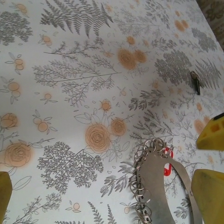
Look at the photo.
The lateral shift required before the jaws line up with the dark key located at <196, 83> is 24.1 cm right.
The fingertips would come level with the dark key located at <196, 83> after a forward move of 36.3 cm.
